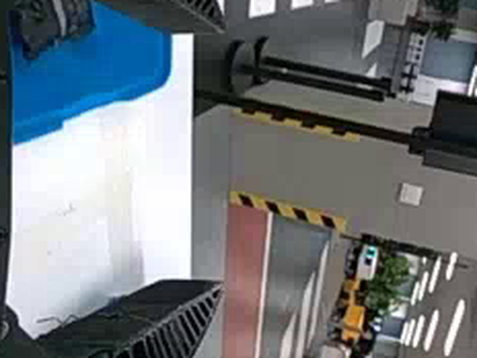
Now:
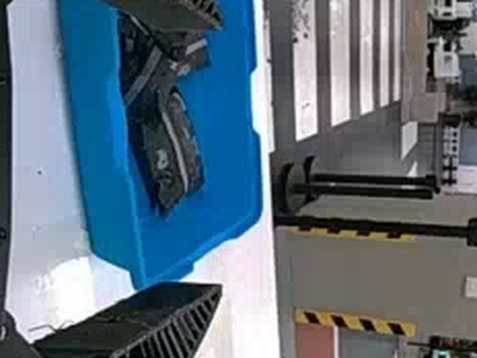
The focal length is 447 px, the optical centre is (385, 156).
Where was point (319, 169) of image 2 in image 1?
[271, 53]
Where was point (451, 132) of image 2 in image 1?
[417, 39]
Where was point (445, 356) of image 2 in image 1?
[373, 252]
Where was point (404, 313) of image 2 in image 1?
[337, 209]
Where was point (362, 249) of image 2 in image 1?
[304, 141]
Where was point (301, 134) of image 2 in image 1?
[255, 11]
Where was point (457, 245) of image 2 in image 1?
[398, 151]
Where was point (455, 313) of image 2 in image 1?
[386, 215]
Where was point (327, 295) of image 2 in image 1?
[264, 181]
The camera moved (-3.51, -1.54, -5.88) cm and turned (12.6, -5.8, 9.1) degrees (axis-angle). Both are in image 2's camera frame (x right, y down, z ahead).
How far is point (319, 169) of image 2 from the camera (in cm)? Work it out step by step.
Match in image 1: (271, 53)
Lens distortion: small
Without the rotation = (271, 53) rotated by (-12.6, 5.8, -9.1) degrees = (314, 169)
Parallax in x = 314 - 319 = -5 px, too small to triangulate
Depth by eye: about 336.0 cm
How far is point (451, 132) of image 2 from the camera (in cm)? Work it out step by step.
Match in image 1: (417, 39)
Lens distortion: small
Without the rotation = (417, 39) rotated by (-12.6, 5.8, -9.1) degrees = (450, 132)
Parallax in x = 450 - 451 = -1 px, too small to triangulate
Depth by eye: about 1125.3 cm
